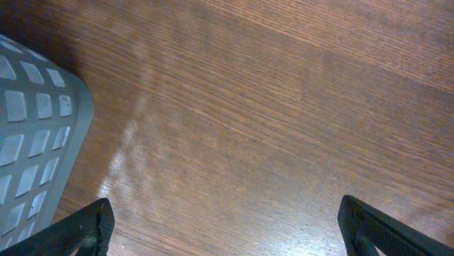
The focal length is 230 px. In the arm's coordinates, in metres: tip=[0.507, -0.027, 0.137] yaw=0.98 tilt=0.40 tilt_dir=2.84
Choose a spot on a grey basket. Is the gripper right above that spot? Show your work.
Grey basket: at (46, 99)
Going straight down, the gripper lands at: (242, 151)
Offset right in the picture ≈ -0.149 m
Offset up in the picture ≈ 0.048 m
Picture right, in the arm's axes = (cos(yaw), sin(yaw)) = (cos(0.98), sin(0.98)) = (0.557, 0.830)
Picture up, in the arm's axes = (-sin(yaw), cos(yaw)) = (-0.830, 0.557)
Move = offset right × picture right + offset up × picture up = -0.149 × (0.557, 0.830) + 0.048 × (-0.830, 0.557) = (-0.123, -0.097) m
Goal = tip + move = (0.507, -0.027) + (-0.123, -0.097) = (0.384, -0.124) m
Distance to move = √((-0.123)² + (-0.097)²) = 0.157 m
Lined up (within 0.02 m)? 0.157 ≥ 0.02, so no
